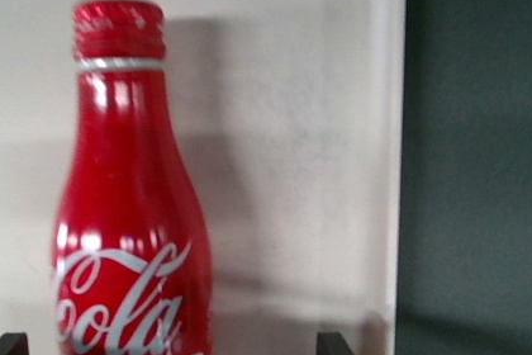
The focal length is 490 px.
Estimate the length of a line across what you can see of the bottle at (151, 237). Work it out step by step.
Actual size ≈ 5.4 cm
Opposite edges: (52, 241), (208, 236)
Size in the image = √((208 - 52)² + (241 - 236)²) = 156 px
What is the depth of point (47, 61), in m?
0.205
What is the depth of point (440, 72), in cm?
16.4
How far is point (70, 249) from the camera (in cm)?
15.2
